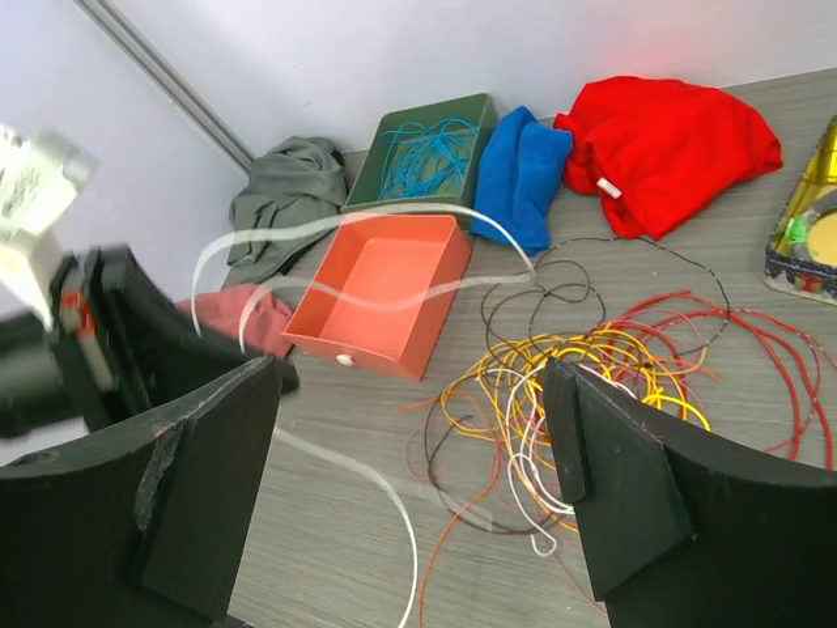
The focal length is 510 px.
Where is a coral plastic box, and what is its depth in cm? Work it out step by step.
Location: (385, 261)
Opposite edges: (349, 365), (409, 214)
Size in the image = √((409 - 349)² + (365 - 214)²) = 162 px
Real size ≈ 21.0 cm
Distance = focal length × real size / size in the image = 510 × 21.0 / 162 = 66.1 cm
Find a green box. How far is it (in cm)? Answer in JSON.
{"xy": [475, 107], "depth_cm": 73.6}
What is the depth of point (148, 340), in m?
0.248
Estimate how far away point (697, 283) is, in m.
0.506
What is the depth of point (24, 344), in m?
0.225
